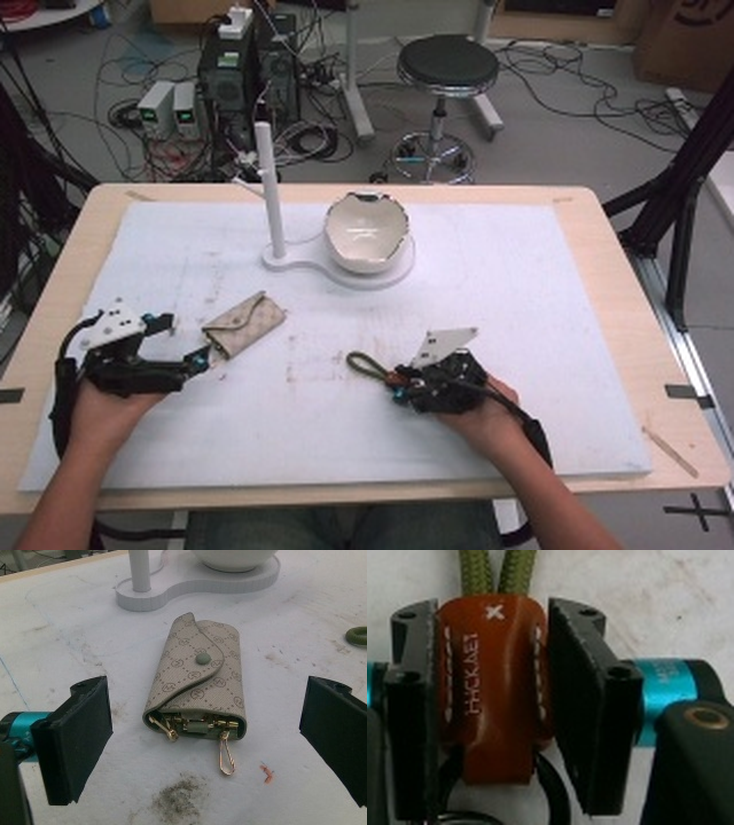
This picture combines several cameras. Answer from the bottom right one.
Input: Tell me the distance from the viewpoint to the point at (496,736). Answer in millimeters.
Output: approx. 88mm
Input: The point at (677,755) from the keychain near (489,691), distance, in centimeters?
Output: approx. 3.4cm
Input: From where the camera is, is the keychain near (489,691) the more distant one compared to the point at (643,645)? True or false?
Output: false
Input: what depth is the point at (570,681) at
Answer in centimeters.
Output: approx. 8.7cm
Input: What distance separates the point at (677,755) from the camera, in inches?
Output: approx. 2.8in
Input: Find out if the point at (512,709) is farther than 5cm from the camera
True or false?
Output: true
